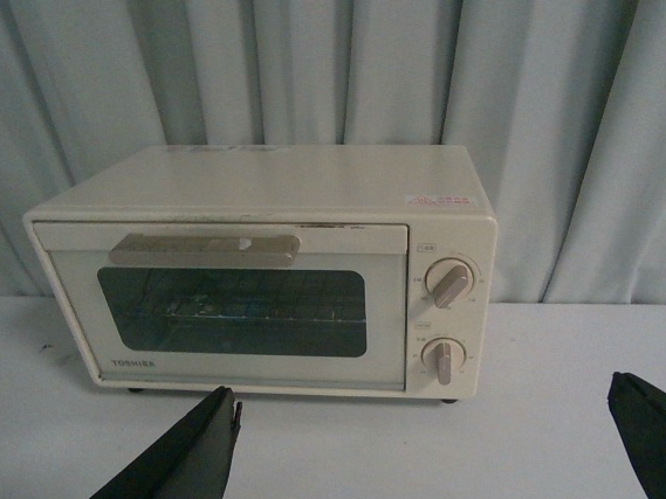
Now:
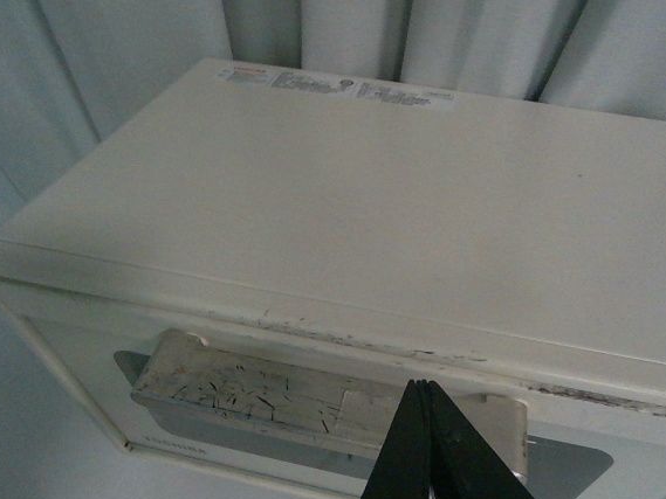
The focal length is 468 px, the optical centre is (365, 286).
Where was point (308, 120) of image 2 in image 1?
[207, 161]
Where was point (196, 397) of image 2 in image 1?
[140, 249]
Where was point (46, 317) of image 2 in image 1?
[62, 246]
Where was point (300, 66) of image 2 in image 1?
[206, 143]
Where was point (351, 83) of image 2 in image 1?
[235, 147]
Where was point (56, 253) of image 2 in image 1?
[71, 207]
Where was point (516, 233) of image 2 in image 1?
[305, 184]
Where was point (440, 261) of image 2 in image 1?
[262, 193]
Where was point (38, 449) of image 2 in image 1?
[33, 404]
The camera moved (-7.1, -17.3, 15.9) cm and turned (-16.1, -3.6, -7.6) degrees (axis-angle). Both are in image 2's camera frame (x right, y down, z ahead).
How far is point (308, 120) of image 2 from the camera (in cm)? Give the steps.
Same point in image 1: (207, 161)
Lens distortion: small
With the camera's turn undone = (207, 161) rotated by (16.1, 3.6, 7.6) degrees = (250, -13)
Disparity in y = -13 − 120 = -133 px
Pixels from centre = -13 − 286 = -299 px
Depth = (focal length × move down − pixels from centre × move ahead) / disparity = (468 × (-17.3) − (-299) × 15.9) / (-133) = (-8096.4 − (-4754.1)) / (-133) = -3342.3 / (-133) = 25.1 cm
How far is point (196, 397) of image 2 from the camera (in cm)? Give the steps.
Same point in image 1: (140, 249)
Lens distortion: small
With the camera's turn undone = (140, 249) rotated by (16.1, 3.6, 7.6) degrees = (176, 83)
Disparity in y = 83 − 397 = -314 px
Pixels from centre = 83 − 286 = -203 px
Depth = (focal length × move down − pixels from centre × move ahead) / disparity = (468 × (-17.3) − (-203) × 15.9) / (-314) = (-8096.4 − (-3227.7)) / (-314) = -4868.7 / (-314) = 15.5 cm
